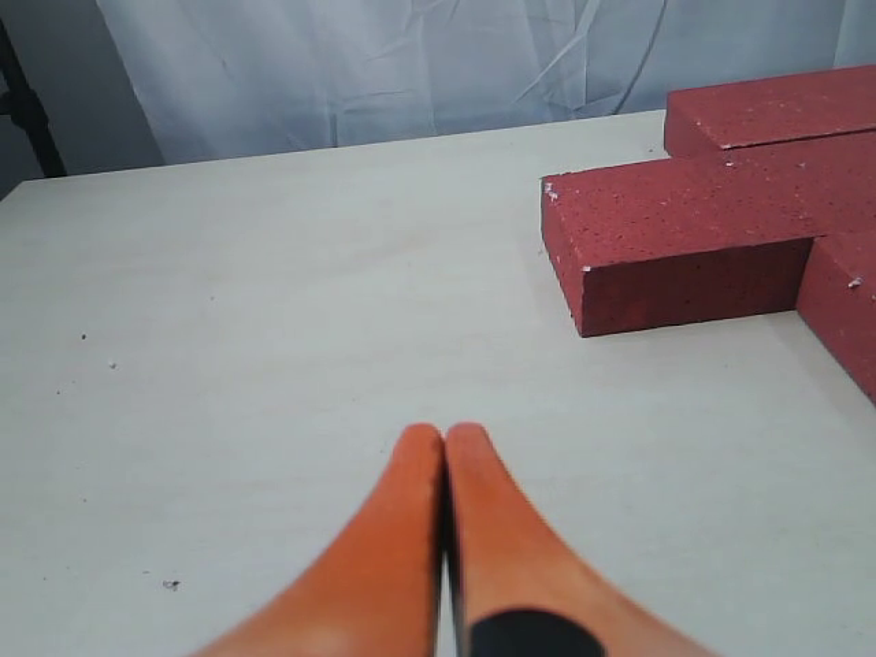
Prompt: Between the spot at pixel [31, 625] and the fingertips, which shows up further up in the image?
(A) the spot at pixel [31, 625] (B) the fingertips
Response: (B) the fingertips

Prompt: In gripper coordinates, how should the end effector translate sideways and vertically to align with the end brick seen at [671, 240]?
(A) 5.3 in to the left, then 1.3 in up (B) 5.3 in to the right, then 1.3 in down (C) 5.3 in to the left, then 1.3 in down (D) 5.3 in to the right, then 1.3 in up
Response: (B) 5.3 in to the right, then 1.3 in down

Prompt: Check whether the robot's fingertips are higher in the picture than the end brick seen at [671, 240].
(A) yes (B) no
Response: (B) no

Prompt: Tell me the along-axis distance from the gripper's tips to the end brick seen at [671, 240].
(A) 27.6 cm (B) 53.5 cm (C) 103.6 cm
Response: (A) 27.6 cm

